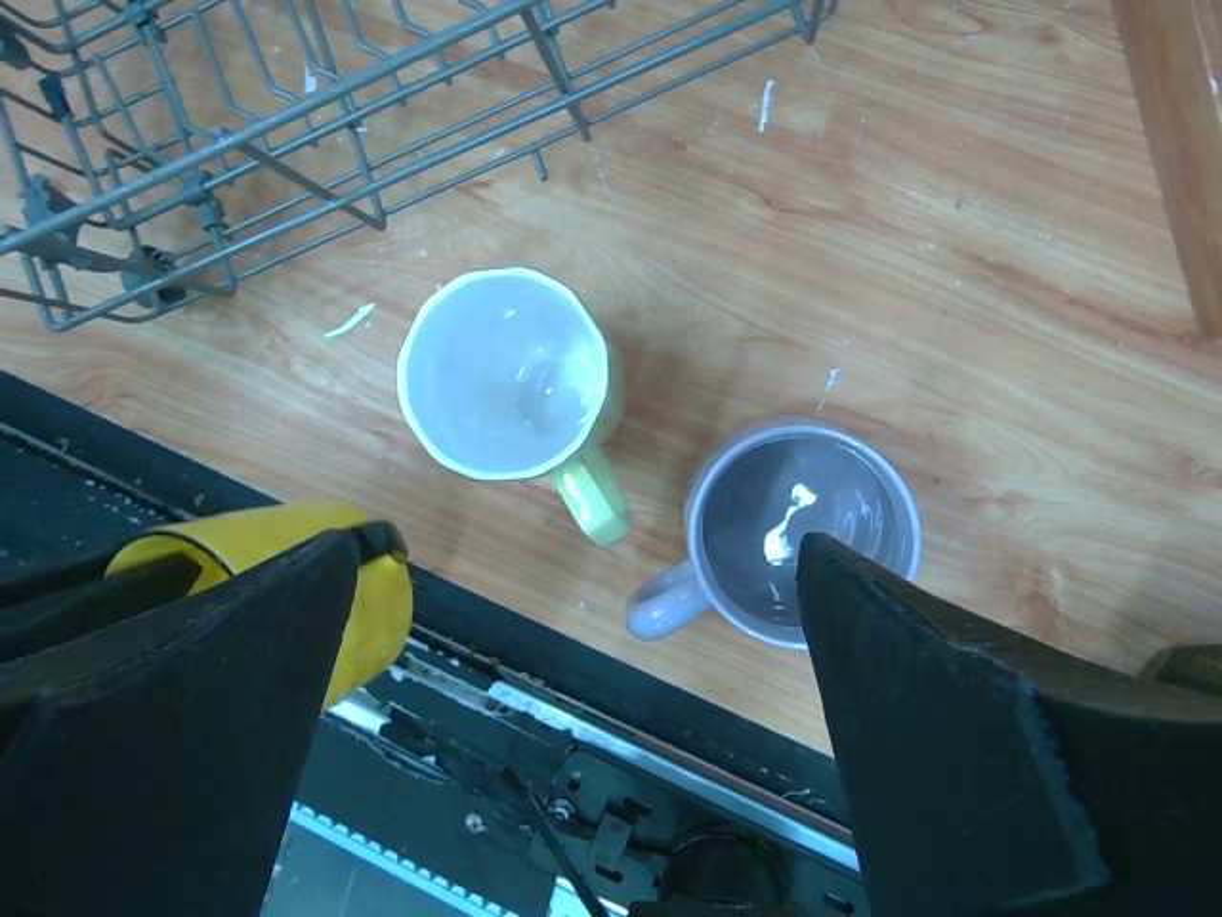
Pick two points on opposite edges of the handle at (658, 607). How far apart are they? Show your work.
Actual size: about 3.6 cm
Edges: (629, 625), (699, 583)
Size in the image = sqrt((699 - 629)^2 + (625 - 583)^2) = 82 px
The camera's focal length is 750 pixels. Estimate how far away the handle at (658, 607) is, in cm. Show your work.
Distance = focal length * actual size / size in the image = 750 * 3.6 / 82 = 32.9 cm
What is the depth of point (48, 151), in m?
0.438
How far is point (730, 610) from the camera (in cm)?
30.2
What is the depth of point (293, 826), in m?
0.426
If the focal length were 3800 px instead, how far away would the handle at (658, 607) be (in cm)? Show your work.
Distance = focal length * actual size / size in the image = 3800 * 3.6 / 82 = 166.8 cm
